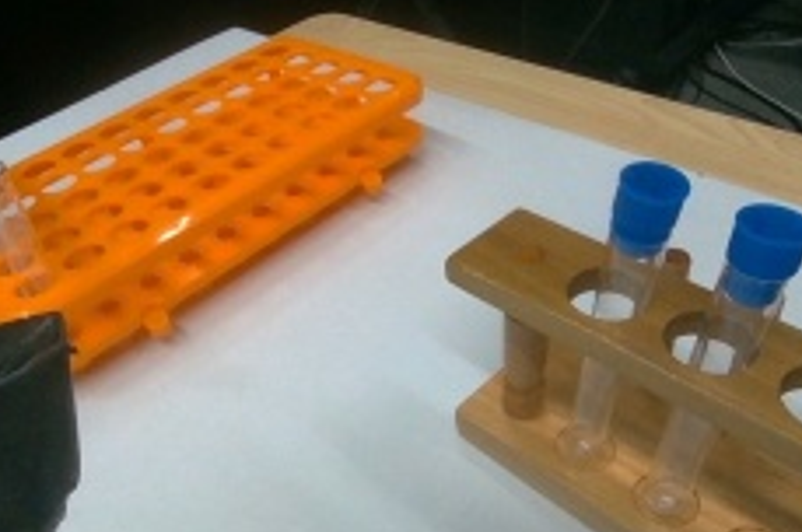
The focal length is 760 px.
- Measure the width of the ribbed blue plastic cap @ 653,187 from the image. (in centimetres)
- Around 1.4 centimetres, I'd say.
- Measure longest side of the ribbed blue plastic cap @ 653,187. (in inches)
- Estimated 0.9 inches.
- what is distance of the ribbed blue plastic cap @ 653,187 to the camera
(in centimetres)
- 17.6 centimetres, roughly.
